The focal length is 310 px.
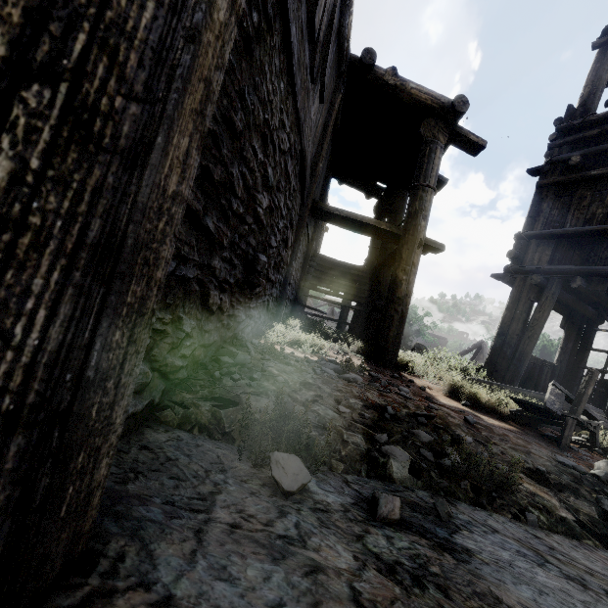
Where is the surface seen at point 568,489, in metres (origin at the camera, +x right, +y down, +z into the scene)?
(1.76, 1.23, 2.10)

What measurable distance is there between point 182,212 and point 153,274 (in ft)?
0.58

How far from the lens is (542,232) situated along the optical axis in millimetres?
7277

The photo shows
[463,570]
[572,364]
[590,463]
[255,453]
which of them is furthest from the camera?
[572,364]

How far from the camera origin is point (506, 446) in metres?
2.47

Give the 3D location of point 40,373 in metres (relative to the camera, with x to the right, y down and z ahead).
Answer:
(-0.38, 0.10, 0.45)

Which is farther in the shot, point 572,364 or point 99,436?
point 572,364

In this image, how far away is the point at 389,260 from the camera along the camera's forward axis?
23.9ft

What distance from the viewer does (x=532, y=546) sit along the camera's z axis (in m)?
1.41

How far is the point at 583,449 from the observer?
275cm

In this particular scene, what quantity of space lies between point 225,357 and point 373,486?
1355 mm

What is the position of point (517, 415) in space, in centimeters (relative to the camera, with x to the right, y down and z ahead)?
(218, 114, 321)

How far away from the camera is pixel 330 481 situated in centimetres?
149

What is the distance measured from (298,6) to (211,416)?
2.69 metres

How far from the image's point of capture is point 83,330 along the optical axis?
19.4 inches

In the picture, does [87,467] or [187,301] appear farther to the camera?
[187,301]

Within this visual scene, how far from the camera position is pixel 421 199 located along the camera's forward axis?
5689 millimetres

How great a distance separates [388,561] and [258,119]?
2335 millimetres

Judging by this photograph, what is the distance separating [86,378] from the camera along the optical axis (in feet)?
1.69

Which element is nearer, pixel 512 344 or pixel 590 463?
pixel 590 463

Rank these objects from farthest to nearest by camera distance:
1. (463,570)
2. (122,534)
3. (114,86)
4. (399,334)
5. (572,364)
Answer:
(572,364)
(399,334)
(463,570)
(122,534)
(114,86)

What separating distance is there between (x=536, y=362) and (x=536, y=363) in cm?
3

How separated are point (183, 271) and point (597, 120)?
9823 mm
